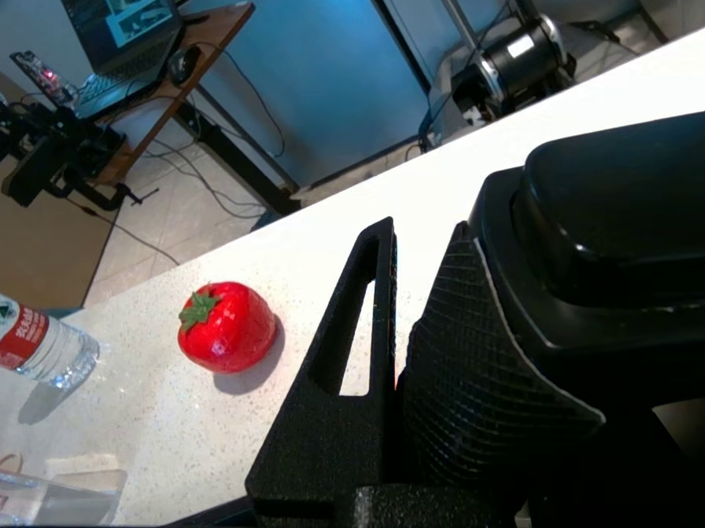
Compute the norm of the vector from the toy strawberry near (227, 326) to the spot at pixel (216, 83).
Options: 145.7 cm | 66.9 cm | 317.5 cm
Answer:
145.7 cm
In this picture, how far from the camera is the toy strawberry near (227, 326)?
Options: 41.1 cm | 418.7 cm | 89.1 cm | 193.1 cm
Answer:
41.1 cm
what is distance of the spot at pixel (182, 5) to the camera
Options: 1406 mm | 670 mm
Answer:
1406 mm
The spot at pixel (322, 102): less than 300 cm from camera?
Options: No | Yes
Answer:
Yes
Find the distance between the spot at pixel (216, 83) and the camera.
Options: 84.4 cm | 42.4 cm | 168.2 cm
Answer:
168.2 cm
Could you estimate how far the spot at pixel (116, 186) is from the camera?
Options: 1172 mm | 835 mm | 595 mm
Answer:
1172 mm
